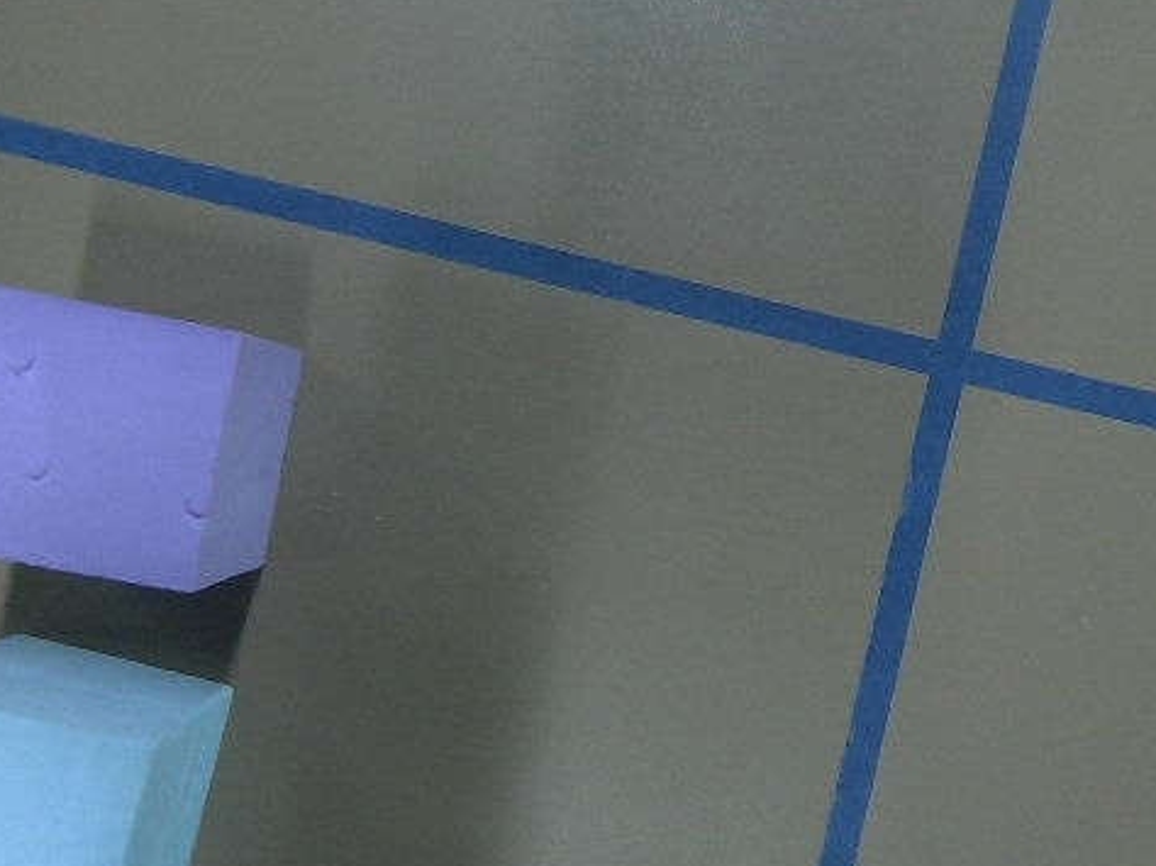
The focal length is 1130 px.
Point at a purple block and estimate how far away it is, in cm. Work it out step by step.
Position in the image: (113, 445)
Edge pixels: (89, 573), (140, 312)
Apparent span = √((140 - 89)² + (573 - 312)²) = 266 px
Physical span ≈ 6.0 cm
Depth = focal length × physical span / apparent span = 1130 × 6.0 / 266 = 25.5 cm
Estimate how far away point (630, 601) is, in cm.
32.1
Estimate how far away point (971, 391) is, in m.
0.326
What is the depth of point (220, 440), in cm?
25.8
